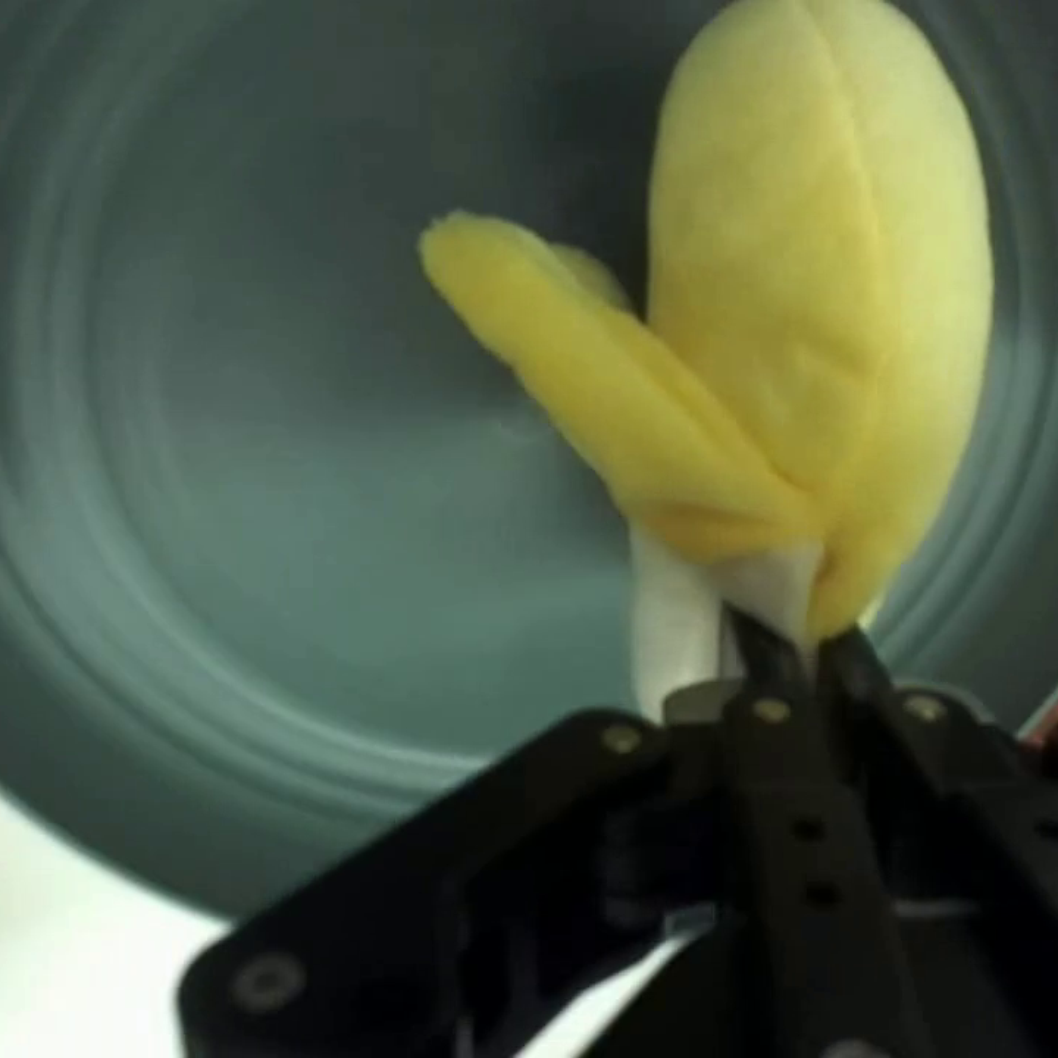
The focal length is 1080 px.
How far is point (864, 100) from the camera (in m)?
0.13
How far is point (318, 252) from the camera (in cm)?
20.1
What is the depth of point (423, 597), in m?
0.23
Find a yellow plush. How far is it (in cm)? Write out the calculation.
Location: (764, 413)
Opposite edges: (591, 465), (978, 156)
Apparent span = √((978 - 591)² + (465 - 156)²) = 495 px
Physical span ≈ 6.3 cm
Distance = focal length × physical span / apparent span = 1080 × 6.3 / 495 = 13.7 cm
